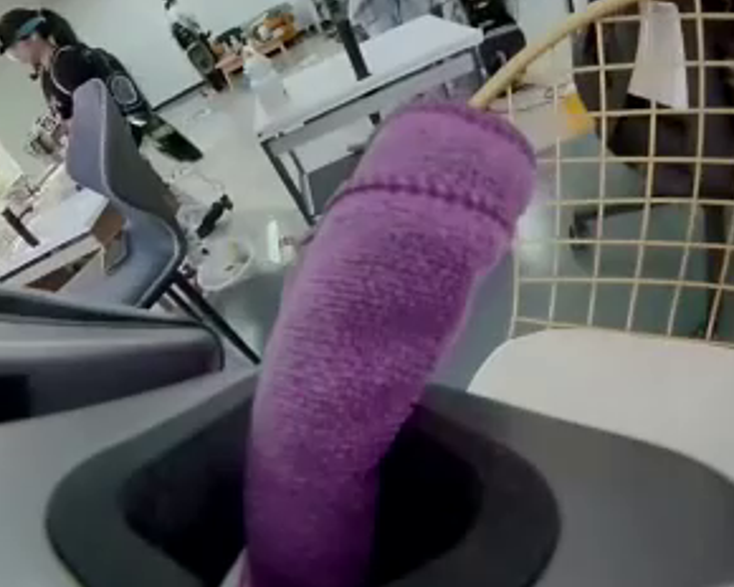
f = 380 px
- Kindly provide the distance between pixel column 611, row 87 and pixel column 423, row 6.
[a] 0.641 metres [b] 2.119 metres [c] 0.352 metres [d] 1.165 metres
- d
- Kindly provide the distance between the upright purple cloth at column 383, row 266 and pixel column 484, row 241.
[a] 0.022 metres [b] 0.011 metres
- a
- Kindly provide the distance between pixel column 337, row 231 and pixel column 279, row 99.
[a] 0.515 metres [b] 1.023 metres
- b
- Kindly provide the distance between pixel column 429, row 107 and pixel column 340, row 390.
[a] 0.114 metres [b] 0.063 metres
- b
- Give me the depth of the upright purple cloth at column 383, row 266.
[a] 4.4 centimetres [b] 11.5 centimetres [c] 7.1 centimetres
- c
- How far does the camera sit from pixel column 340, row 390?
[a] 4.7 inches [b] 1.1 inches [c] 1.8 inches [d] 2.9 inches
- d
